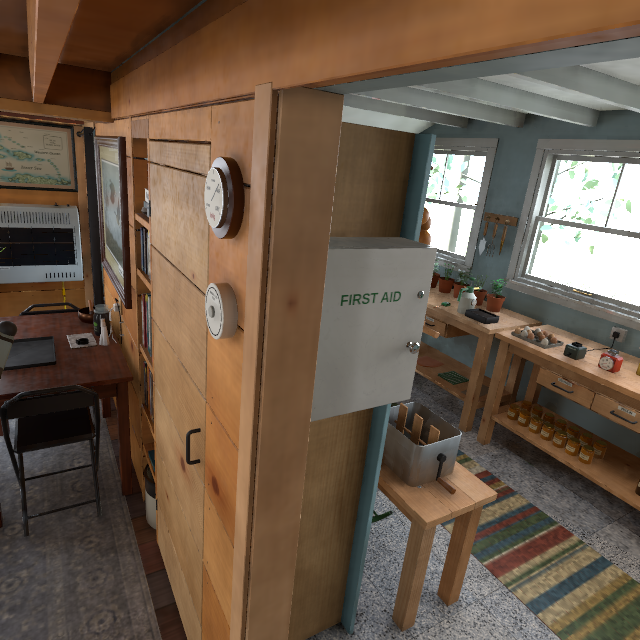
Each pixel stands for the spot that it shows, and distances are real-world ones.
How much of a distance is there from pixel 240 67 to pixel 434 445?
60.21 inches

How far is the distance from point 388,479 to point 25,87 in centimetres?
238.4

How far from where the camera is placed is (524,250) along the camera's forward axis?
3.607 meters

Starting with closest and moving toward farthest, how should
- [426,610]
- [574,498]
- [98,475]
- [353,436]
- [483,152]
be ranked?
[353,436] → [426,610] → [98,475] → [574,498] → [483,152]

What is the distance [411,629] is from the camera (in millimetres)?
1956

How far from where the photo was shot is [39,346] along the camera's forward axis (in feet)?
8.077

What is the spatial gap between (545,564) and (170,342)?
7.199 feet

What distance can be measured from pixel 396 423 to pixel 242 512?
1.183 m

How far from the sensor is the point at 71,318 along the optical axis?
2897 millimetres

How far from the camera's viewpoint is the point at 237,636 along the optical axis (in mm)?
1173

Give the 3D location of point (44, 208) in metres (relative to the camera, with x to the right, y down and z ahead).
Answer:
(-2.170, -0.878, 3.599)

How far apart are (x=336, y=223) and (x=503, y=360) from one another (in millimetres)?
2293

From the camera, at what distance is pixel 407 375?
4.355 ft

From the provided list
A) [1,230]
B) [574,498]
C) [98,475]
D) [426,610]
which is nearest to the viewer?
[426,610]

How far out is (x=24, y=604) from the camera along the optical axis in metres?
1.889

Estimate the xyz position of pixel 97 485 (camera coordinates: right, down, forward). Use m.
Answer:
(-1.166, 0.867, 2.394)

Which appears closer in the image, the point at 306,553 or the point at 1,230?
the point at 306,553

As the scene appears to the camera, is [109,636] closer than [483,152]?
Yes

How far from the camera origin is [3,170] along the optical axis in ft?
11.420

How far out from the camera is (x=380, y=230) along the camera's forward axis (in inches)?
54.17

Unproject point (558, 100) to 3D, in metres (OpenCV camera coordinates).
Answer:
(1.464, -1.348, 2.805)

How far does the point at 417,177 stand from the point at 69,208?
333.2 cm

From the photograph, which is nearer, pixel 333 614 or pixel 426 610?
pixel 333 614
